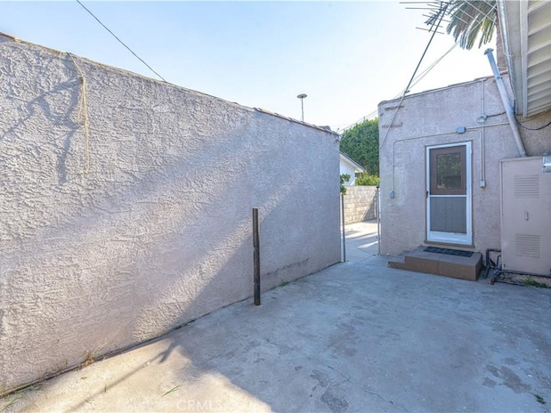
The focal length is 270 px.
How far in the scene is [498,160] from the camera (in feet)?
16.8

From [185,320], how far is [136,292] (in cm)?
76

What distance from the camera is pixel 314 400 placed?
2.02m

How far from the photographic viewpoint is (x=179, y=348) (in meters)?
2.77

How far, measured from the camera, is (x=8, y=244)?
212 cm

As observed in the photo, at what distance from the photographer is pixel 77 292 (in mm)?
2474

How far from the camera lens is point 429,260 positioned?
16.9 ft

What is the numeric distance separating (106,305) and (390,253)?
600cm

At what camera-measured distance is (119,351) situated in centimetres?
273

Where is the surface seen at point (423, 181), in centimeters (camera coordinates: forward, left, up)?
(603, -332, 57)

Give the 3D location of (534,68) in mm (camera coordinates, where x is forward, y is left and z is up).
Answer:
(3266, -3160, 1678)

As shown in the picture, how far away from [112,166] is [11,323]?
149 centimetres

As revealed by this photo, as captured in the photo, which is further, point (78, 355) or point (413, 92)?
point (413, 92)

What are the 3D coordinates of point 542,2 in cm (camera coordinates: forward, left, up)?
(217, -217, 166)

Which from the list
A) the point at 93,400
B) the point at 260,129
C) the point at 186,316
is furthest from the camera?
the point at 260,129

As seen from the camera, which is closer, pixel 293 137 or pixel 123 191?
pixel 123 191

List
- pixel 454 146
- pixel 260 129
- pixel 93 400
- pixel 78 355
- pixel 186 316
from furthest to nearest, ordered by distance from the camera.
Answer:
1. pixel 454 146
2. pixel 260 129
3. pixel 186 316
4. pixel 78 355
5. pixel 93 400

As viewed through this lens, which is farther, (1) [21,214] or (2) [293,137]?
(2) [293,137]

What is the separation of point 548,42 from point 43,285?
17.3 ft

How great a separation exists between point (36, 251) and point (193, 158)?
1.75 m

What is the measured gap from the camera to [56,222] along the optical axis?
2.35 metres

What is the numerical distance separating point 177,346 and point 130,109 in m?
2.49

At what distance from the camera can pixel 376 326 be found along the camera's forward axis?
3.15 m
